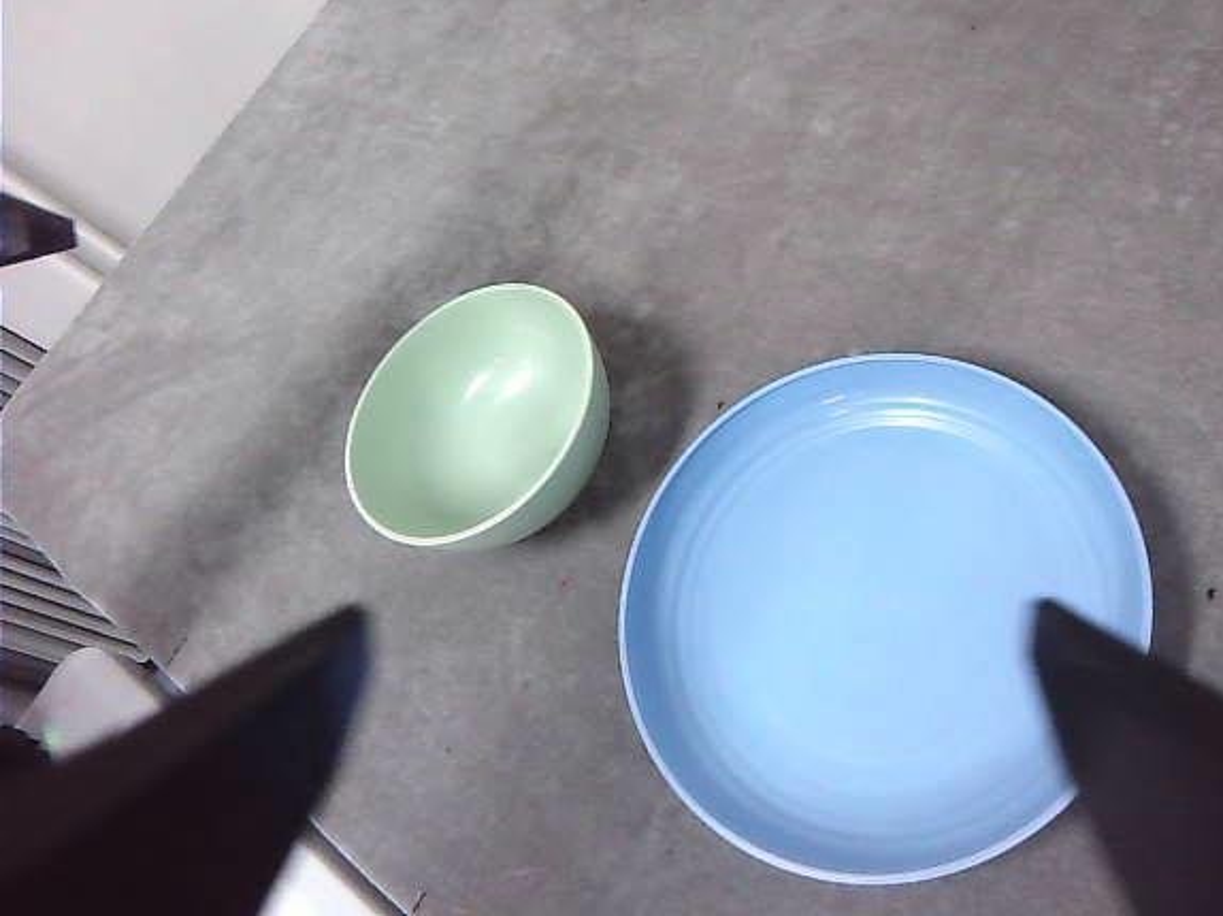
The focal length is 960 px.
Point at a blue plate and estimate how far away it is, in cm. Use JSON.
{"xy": [844, 554], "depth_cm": 38.9}
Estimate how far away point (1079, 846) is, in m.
0.315
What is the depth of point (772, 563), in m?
0.397
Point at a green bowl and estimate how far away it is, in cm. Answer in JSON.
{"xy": [476, 437], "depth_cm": 50.4}
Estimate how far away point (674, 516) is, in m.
0.408
